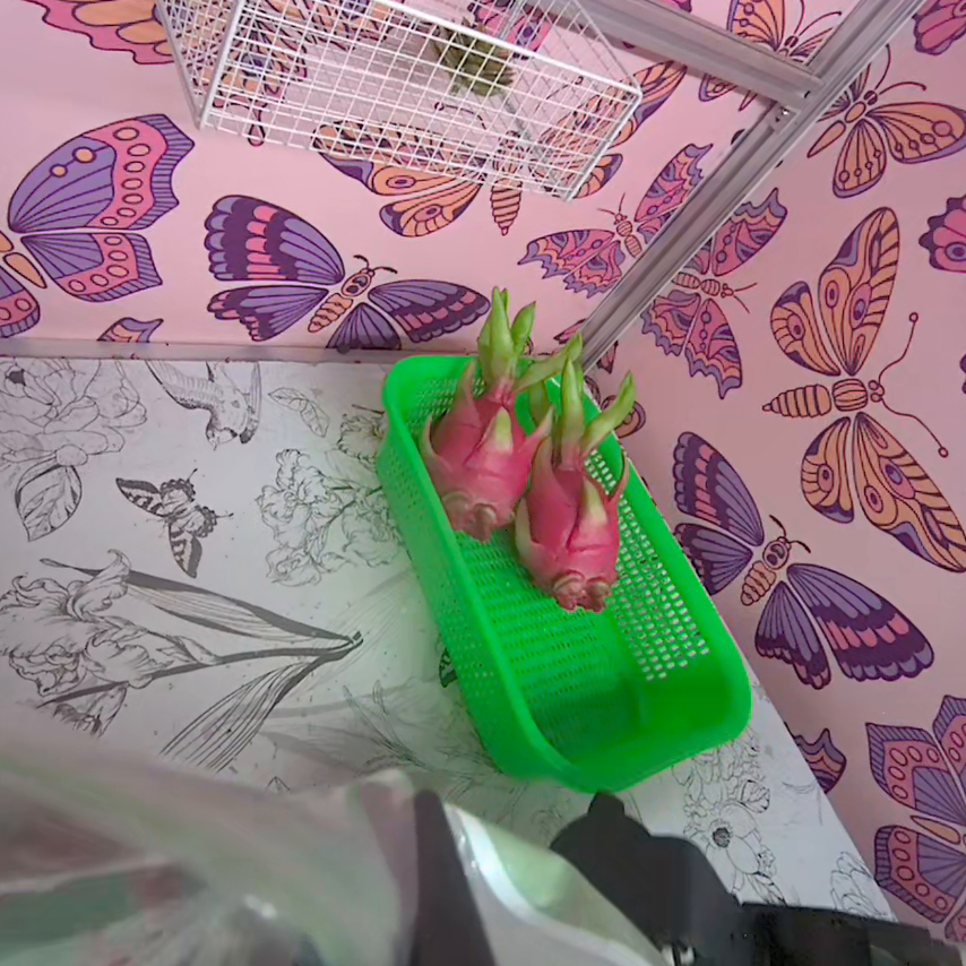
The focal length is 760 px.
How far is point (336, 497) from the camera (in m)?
0.70
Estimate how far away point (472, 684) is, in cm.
60.3
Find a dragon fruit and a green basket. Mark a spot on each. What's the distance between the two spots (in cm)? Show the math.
Dragon fruit: at (475, 445), depth ~ 68.2 cm
Green basket: at (596, 693), depth ~ 69.2 cm
Offset across the image ~ 24.0 cm
Depth offset = 69.2 - 68.2 = 1.0 cm
Straight-line distance = sqrt(offset across the image**2 + depth offset**2) = sqrt(24.0**2 + 1.0**2) = 24.0 cm
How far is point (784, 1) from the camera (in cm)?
70.6
